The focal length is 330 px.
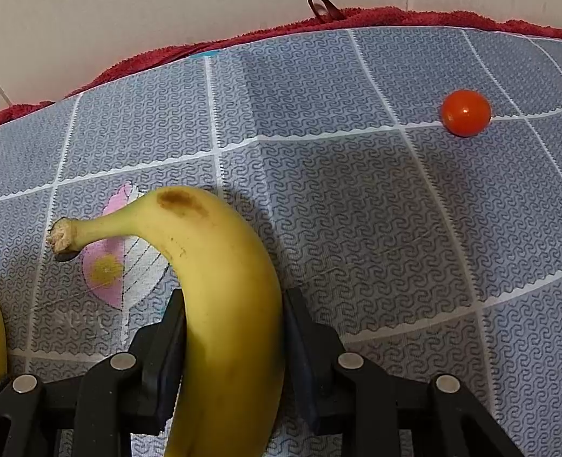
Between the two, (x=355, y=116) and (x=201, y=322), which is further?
(x=355, y=116)

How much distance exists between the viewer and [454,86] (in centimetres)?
18.5

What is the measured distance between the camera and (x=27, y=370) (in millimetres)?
111

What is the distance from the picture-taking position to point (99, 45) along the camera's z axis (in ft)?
0.698

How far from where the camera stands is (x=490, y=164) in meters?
0.154

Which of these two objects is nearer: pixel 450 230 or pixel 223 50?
pixel 450 230

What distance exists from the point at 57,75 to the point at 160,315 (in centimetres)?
24.6

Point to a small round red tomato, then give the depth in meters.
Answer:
(465, 113), 0.149 meters

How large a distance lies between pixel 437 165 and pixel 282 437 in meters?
0.142

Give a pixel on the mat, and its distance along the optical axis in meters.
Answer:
(405, 264), 0.132 meters

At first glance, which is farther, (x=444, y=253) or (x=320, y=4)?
(x=320, y=4)

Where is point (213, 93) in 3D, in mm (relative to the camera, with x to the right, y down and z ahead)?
(-40, -83, 188)

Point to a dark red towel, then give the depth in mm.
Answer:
[350, 21], 215 mm

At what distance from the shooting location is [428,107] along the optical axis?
17.6 centimetres

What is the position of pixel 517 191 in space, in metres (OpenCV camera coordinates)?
(0.128, -0.017, 0.144)

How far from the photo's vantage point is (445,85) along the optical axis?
185 millimetres

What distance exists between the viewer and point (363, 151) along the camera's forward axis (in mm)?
161

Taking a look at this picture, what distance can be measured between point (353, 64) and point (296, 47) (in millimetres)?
40

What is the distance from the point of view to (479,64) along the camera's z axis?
194 mm

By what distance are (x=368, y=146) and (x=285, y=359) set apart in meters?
0.112
